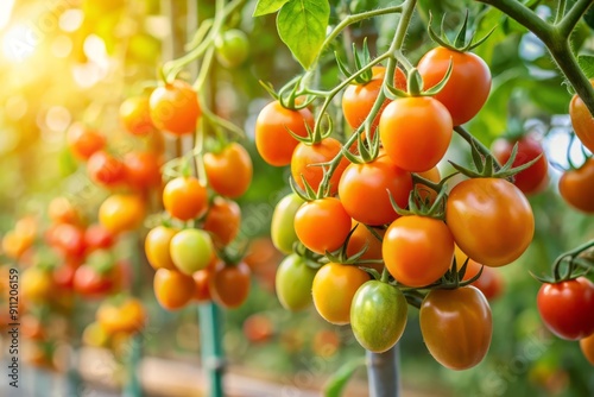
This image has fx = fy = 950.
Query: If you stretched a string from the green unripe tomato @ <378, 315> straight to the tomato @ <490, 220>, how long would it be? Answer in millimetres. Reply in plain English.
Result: Roughly 63mm.
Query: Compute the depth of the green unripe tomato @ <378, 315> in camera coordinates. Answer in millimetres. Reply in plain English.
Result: It's 404mm away.
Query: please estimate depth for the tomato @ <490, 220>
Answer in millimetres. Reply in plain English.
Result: It's 383mm away.
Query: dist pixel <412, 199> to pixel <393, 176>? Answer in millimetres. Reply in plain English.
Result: Roughly 12mm.
